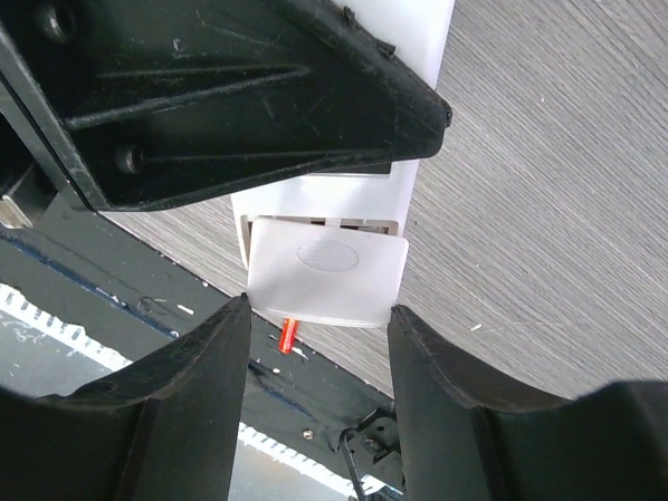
For point (467, 109) versus point (240, 373), the deeper object is point (467, 109).
For point (308, 80) versus point (460, 401), the deeper object is point (308, 80).
For point (314, 122) versus point (496, 365), the deeper object is point (496, 365).
A straight line from point (308, 80) to point (556, 53) would be 204 mm long.
